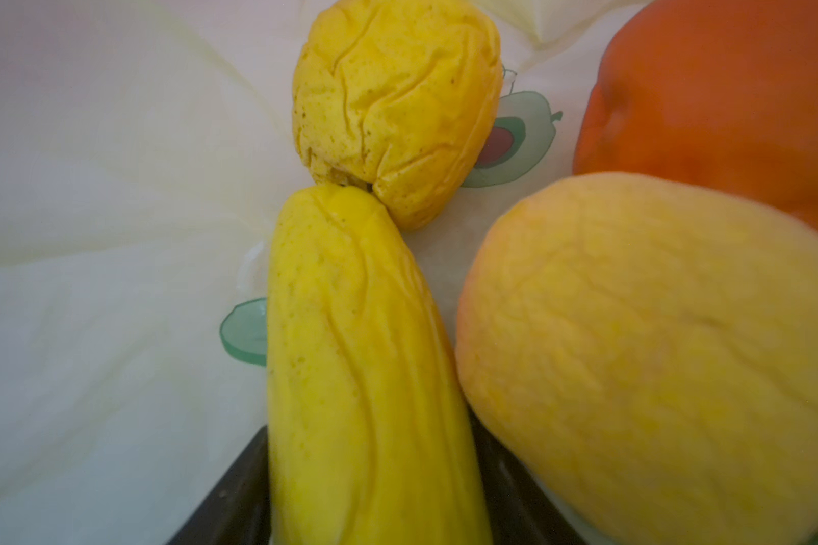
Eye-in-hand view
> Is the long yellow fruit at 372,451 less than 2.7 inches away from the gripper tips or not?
Yes.
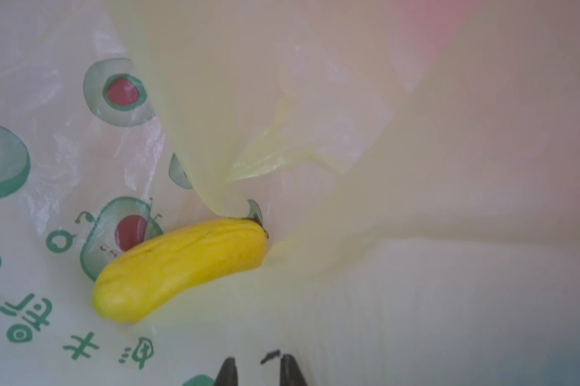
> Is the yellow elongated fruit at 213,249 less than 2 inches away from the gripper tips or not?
No.
